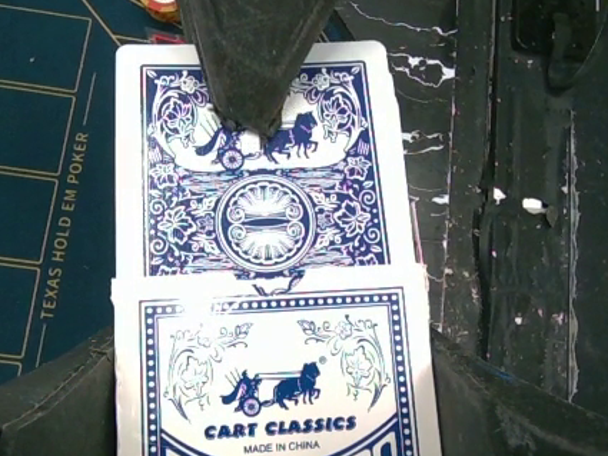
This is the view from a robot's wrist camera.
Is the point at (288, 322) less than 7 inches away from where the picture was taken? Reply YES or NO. YES
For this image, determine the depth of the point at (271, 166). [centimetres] The point at (271, 166) sits about 12.2 centimetres away.
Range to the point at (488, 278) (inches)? 16.8 inches.
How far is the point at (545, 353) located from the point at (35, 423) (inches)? ~16.1 inches
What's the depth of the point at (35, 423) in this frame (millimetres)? Depth: 76 millimetres.
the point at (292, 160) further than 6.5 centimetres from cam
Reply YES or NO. YES
